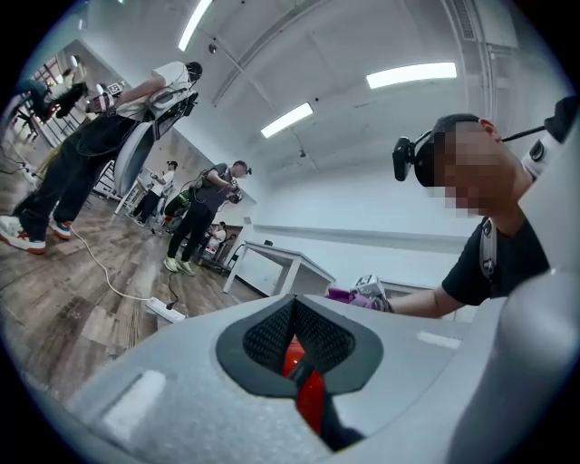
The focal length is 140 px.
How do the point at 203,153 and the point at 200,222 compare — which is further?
the point at 203,153

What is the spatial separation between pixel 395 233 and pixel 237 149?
13.215 ft

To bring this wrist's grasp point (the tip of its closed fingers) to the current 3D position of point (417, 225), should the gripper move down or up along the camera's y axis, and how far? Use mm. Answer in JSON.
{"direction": "up", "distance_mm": 102}

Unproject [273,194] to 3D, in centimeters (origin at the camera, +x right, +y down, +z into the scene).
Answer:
(-54.9, -102.4, 395.5)

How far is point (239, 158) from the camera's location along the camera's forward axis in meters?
3.402

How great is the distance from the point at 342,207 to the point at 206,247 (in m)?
2.889

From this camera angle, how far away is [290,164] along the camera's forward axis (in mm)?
3485

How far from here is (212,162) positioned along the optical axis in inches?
114.41

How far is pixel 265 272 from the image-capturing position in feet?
8.921

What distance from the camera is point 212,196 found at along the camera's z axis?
1.539m

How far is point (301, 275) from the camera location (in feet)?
7.158

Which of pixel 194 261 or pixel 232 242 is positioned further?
pixel 232 242

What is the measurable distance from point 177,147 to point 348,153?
6.352 metres

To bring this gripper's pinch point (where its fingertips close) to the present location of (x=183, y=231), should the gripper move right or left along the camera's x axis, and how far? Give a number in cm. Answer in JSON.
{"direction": "left", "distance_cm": 129.5}

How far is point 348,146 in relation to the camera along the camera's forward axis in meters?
2.437

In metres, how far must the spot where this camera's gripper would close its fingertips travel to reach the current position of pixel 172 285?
1.366

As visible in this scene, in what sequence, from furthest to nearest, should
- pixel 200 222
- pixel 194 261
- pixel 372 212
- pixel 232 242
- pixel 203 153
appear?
pixel 232 242 > pixel 203 153 > pixel 194 261 > pixel 372 212 > pixel 200 222

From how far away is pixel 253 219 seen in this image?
3.839 metres

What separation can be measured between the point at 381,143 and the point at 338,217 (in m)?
1.700

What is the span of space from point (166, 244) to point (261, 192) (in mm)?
2816

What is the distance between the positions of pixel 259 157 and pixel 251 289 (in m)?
3.563

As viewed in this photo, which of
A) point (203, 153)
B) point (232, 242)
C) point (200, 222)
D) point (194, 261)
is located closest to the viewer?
point (200, 222)

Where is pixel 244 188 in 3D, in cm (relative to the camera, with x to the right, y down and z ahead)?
(-131.7, -113.7, 360.4)

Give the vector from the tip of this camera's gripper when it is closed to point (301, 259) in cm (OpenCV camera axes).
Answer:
(7.7, 22.2, 110.3)

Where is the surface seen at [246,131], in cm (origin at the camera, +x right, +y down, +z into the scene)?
(-119.6, -259.4, 311.6)

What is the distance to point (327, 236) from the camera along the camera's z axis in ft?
7.462

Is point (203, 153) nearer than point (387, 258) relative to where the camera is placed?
No
